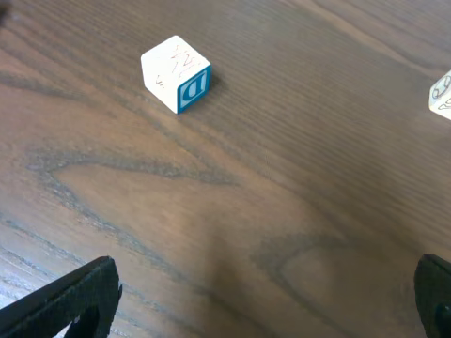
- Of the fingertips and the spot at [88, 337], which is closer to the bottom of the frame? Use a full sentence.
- The spot at [88, 337] is closer to the bottom edge than the fingertips.
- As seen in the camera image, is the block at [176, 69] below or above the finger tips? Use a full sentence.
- The block at [176, 69] appears above the finger tips in the camera image.
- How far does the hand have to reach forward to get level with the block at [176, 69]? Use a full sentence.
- The approach-axis offset between the TCP and the block at [176, 69] is 0.113 metres.
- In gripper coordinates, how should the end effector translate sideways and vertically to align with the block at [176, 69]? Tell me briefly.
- Go 0.051 metres left and 0.050 metres up.
